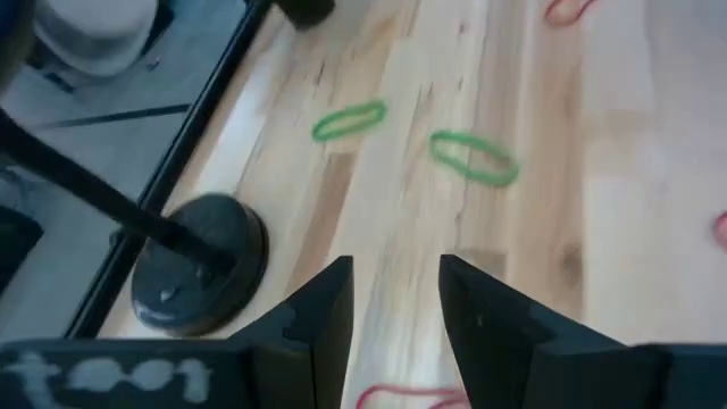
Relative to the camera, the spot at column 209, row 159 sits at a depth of 42 centimeters.
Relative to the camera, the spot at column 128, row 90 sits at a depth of 284 centimeters.
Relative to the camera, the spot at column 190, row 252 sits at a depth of 30 centimeters.
